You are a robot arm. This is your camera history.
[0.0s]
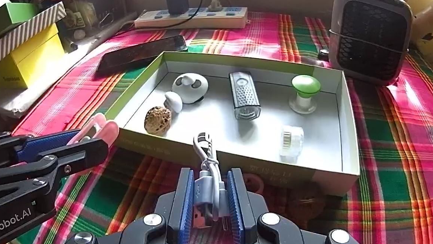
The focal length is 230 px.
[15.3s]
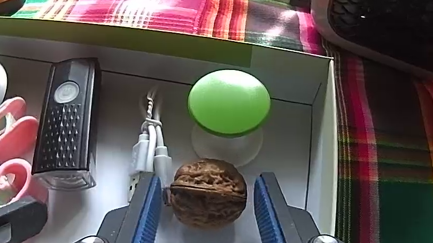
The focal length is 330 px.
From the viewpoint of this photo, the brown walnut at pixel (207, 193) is 11cm away.
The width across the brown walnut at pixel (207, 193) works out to 3cm.
